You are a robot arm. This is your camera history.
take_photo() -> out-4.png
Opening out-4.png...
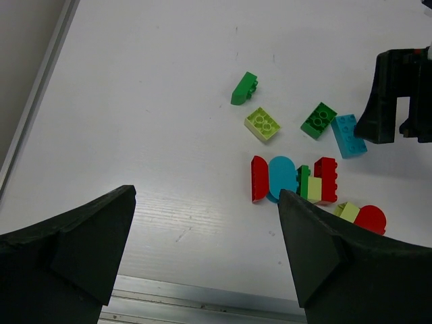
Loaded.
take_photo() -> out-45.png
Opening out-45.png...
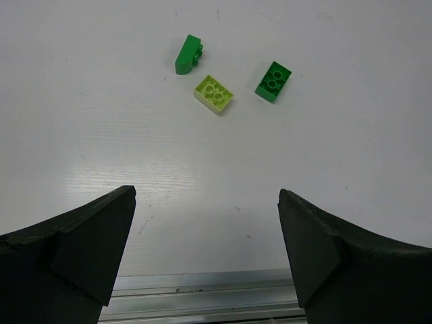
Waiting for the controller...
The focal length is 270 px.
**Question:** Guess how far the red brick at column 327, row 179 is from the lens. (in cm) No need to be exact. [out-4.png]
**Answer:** 37 cm

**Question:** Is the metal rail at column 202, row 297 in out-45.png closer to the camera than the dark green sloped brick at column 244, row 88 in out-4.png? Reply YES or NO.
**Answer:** YES

